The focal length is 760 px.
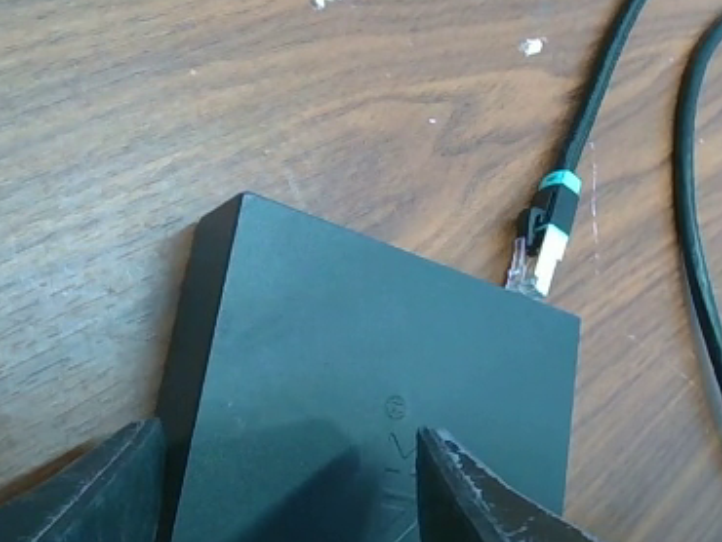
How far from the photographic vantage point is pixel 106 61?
0.170 metres

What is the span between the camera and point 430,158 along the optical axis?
21.7 centimetres

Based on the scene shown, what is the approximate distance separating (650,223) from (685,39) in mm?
80

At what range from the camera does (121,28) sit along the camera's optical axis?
17.4cm

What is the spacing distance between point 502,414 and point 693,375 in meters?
0.119

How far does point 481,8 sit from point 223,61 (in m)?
0.092

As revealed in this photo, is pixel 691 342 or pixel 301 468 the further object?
pixel 691 342

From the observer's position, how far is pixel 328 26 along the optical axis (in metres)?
0.206

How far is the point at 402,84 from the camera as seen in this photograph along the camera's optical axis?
21.6cm

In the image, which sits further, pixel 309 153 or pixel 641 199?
pixel 641 199

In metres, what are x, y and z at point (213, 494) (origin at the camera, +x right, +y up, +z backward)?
(-0.027, -0.041, -0.138)

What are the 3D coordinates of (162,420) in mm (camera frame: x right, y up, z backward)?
(-41, -31, -154)

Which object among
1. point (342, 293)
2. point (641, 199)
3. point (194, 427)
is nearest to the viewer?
point (194, 427)

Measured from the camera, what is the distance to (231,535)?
138 mm

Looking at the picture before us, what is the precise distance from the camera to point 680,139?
0.911ft

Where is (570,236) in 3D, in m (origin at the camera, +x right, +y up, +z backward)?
(0.066, 0.010, -0.242)

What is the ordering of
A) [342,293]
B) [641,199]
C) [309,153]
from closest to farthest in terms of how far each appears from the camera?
[342,293] → [309,153] → [641,199]

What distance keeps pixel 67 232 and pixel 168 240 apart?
0.073 feet

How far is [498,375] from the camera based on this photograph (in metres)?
0.179

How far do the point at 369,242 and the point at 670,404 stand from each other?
0.144m

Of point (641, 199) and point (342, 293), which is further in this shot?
point (641, 199)

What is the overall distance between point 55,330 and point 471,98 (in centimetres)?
13.7

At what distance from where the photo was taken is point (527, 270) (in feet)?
0.723
